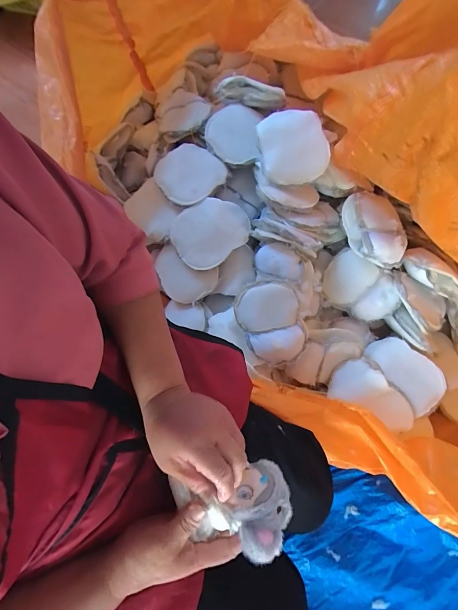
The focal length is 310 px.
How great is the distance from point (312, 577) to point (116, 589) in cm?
53.4

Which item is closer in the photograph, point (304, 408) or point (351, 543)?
point (304, 408)

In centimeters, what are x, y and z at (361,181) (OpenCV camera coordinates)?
(30.0, -28.1, 70.0)

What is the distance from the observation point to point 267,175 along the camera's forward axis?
2.199 feet

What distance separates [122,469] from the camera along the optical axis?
34.2cm

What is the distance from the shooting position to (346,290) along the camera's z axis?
0.74 meters

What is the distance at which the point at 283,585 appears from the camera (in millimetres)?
410

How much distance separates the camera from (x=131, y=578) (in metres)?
0.31

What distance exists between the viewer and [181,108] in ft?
2.54

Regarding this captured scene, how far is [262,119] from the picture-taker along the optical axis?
2.224 ft

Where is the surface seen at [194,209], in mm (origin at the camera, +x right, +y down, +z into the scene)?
(-77, -214, 695)

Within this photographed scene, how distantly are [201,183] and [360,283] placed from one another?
0.44 m

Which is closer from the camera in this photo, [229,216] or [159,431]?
[159,431]

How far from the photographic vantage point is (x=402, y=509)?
660 millimetres

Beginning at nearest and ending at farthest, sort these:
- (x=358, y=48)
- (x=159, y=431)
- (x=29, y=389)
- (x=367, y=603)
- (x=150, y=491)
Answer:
(x=29, y=389), (x=159, y=431), (x=150, y=491), (x=358, y=48), (x=367, y=603)

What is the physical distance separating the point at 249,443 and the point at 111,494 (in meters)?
0.18

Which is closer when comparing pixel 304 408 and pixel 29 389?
pixel 29 389

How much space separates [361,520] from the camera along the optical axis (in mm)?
677

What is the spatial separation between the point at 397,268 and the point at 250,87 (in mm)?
543

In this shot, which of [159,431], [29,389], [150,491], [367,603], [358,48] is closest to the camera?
[29,389]

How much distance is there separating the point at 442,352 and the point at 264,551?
631 mm

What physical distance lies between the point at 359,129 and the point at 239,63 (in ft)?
1.86

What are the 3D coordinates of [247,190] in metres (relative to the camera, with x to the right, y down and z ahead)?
(0.047, -0.286, 0.776)
